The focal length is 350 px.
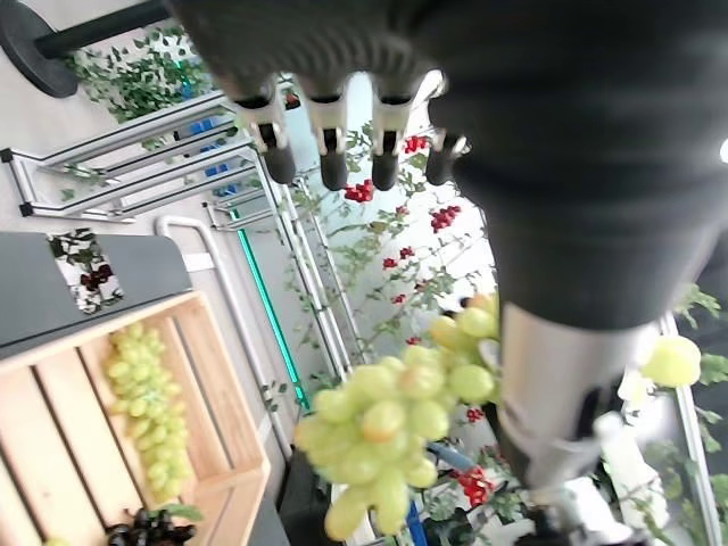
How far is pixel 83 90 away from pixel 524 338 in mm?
2174

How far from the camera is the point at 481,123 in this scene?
0.061m

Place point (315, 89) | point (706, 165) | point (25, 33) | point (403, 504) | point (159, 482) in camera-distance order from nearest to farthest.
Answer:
point (706, 165)
point (315, 89)
point (403, 504)
point (159, 482)
point (25, 33)

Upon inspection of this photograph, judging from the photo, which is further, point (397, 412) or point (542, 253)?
point (397, 412)

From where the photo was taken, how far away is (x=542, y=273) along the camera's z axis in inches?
2.92

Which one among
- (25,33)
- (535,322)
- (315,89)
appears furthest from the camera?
(25,33)

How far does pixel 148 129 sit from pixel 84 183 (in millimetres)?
324

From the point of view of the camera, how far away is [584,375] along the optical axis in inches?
3.59

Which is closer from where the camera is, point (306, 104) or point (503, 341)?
point (503, 341)

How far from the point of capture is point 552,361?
92mm

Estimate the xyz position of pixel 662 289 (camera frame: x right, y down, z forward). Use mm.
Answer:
(56, -1, 70)

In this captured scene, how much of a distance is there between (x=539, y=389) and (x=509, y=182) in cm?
6.5

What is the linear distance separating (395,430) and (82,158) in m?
1.428

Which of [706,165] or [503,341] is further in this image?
[503,341]

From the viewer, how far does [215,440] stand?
559 millimetres

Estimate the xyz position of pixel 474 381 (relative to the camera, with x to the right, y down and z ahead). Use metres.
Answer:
(0.052, 0.045, 0.184)

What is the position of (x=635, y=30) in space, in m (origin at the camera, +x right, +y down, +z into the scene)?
(0.032, -0.032, 0.043)

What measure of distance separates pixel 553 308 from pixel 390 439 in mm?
122

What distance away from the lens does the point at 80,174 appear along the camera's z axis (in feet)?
3.921

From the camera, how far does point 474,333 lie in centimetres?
19.7

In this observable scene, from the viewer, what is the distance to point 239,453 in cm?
57.5

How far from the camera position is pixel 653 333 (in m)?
0.083

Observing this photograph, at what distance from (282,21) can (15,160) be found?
142.1 centimetres
